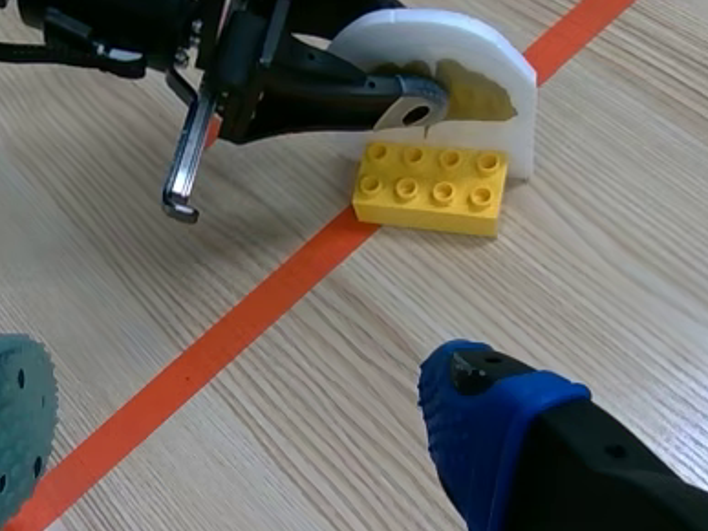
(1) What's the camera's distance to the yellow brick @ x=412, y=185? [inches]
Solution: Around 12.4in
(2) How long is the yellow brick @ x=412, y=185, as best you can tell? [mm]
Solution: Around 64mm
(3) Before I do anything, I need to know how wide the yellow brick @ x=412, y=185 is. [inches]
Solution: Around 1.4in
